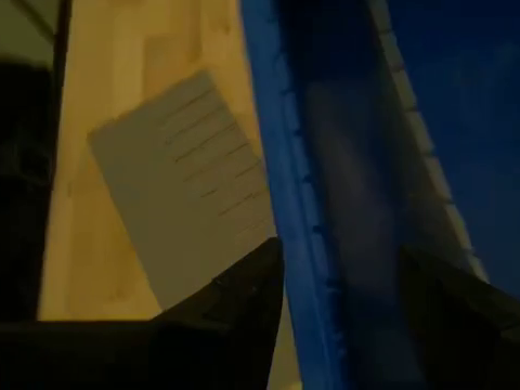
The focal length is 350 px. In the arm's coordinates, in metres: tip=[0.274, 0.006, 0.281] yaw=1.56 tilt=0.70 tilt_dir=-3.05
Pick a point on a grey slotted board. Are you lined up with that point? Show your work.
Grey slotted board: at (180, 178)
Where the gripper would land if it went straight down: (340, 303)
Error right in the picture: about -0.198 m
Error up in the picture: about 0.153 m
Picture right, in the arm's axes = (cos(yaw), sin(yaw)) = (cos(1.56), sin(1.56)) = (0.011, 1.000)
Picture up, in the arm's axes = (-sin(yaw), cos(yaw)) = (-1.000, 0.011)
Move = error right * picture right + error up * picture up = -0.198 * (0.011, 1.000) + 0.153 * (-1.000, 0.011) = (-0.155, -0.196) m
New position = tip + move = (0.274, 0.006) + (-0.155, -0.196) = (0.119, -0.190) m
Distance to move = sqrt((-0.155)^2 + (-0.196)^2) = 0.250 m
Lined up (within 0.02 m)? 0.250 >= 0.02, so no
